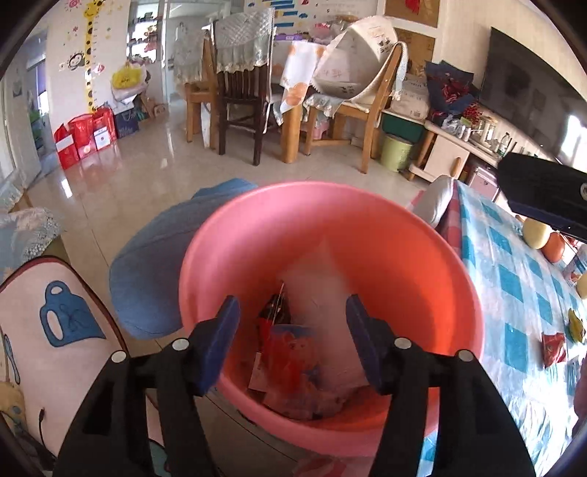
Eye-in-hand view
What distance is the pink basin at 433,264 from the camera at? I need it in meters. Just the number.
0.17
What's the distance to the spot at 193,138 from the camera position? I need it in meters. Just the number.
1.66
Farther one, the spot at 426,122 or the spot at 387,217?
spot at 426,122
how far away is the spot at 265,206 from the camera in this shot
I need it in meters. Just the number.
0.20
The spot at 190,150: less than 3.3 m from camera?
yes
